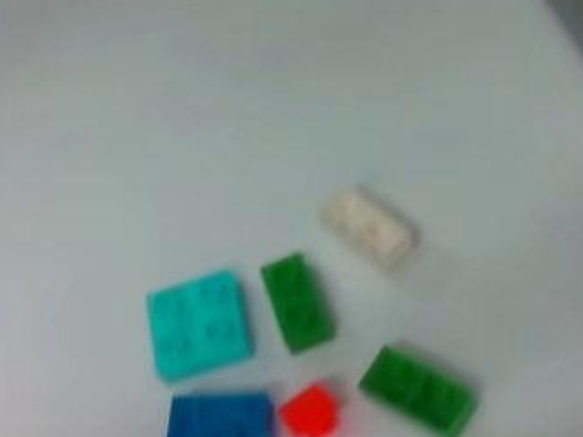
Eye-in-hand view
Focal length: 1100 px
What's the actual width across the teal block at (200, 334)? -> Maybe 3.2 cm.
How far is the teal block at (200, 334) from me, looking through this camera? -> It's roughly 36.1 cm from the lens.
